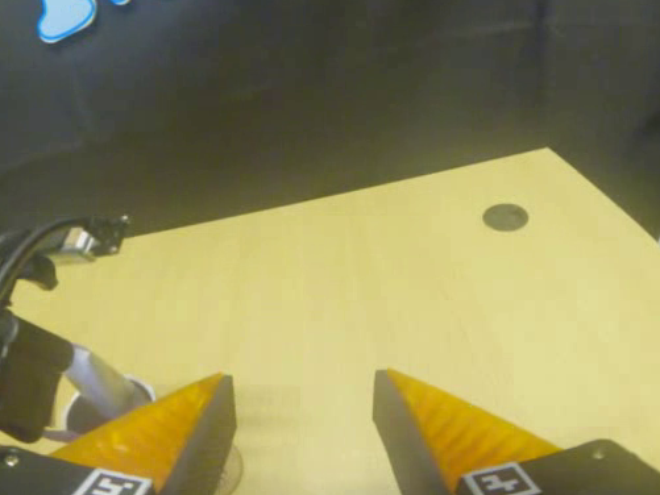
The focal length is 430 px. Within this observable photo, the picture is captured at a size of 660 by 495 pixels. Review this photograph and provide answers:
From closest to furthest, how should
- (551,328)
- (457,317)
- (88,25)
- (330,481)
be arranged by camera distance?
1. (330,481)
2. (551,328)
3. (457,317)
4. (88,25)

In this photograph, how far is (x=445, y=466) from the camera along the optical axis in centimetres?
9.1

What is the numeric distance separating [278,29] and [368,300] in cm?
37.7

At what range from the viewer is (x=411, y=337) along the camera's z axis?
1.254 feet

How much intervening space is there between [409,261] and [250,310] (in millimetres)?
187

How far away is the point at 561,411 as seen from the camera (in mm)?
273

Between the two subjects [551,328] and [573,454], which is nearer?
[573,454]

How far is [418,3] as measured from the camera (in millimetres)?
430

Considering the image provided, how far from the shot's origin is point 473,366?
1.106 feet

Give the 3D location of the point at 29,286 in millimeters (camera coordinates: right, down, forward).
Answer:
(-512, 94, 595)

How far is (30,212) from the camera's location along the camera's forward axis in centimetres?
64.4

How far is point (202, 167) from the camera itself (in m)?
0.59

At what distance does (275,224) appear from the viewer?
60.1cm

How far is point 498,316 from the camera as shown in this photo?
1.224 ft

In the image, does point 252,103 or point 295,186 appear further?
point 295,186

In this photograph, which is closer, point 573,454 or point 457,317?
point 573,454

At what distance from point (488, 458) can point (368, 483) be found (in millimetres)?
227

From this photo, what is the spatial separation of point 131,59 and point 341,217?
38.5 cm

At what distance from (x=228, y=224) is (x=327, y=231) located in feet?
0.55

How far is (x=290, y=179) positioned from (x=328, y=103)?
143 mm

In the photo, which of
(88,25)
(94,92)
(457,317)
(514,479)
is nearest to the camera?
(514,479)

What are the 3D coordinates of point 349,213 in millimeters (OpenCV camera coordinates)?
(28, -52, 580)

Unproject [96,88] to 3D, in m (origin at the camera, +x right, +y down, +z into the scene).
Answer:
(-0.336, -0.251, 0.502)
